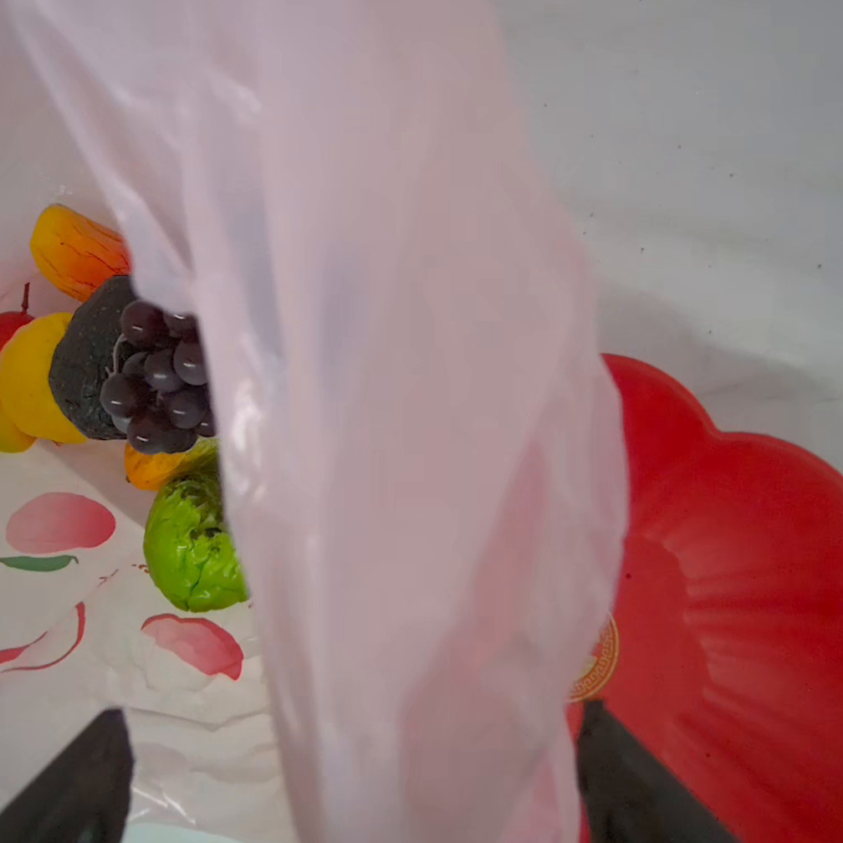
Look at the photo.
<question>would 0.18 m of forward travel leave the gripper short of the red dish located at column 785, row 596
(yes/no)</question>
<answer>No</answer>
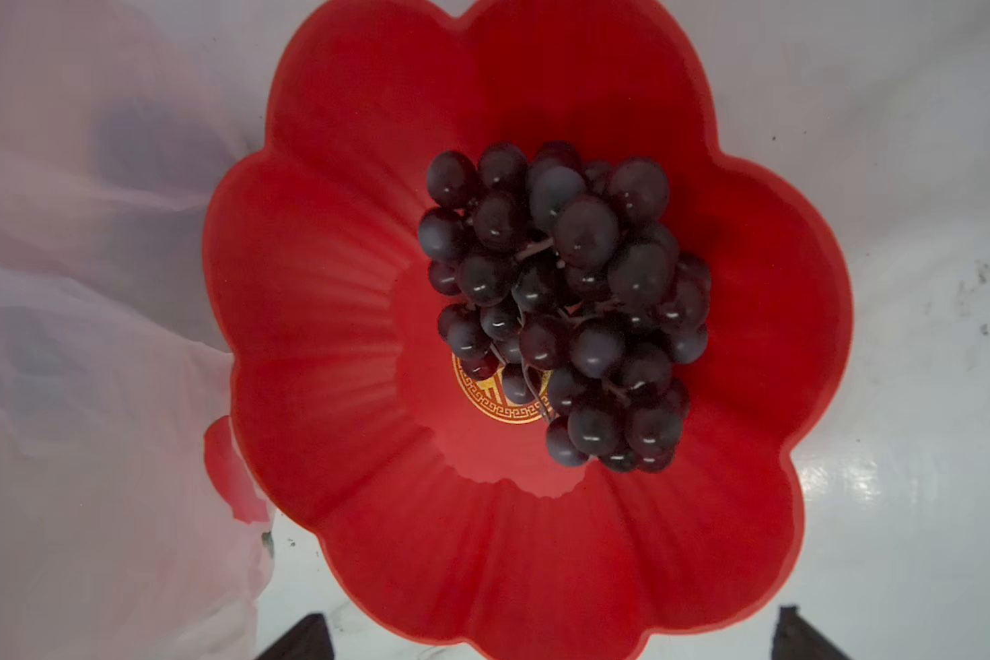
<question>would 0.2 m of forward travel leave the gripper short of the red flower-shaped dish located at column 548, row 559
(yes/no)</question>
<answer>No</answer>
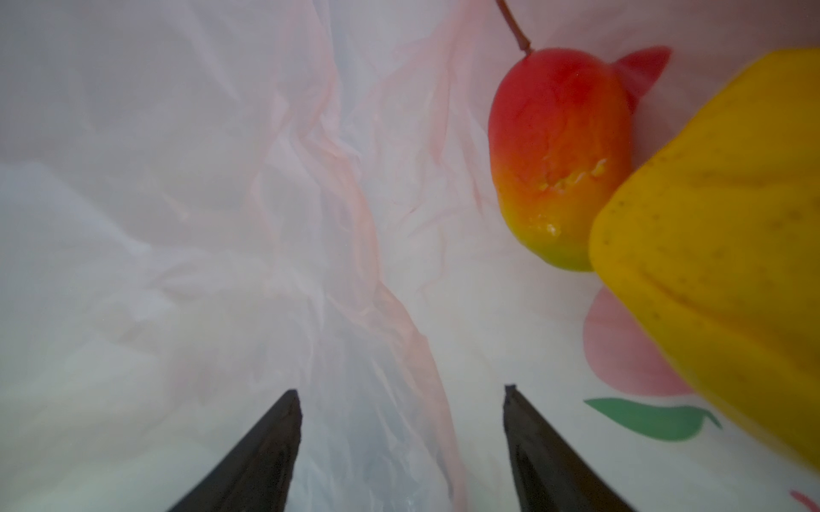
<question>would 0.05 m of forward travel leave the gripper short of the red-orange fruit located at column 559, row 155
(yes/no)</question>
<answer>No</answer>
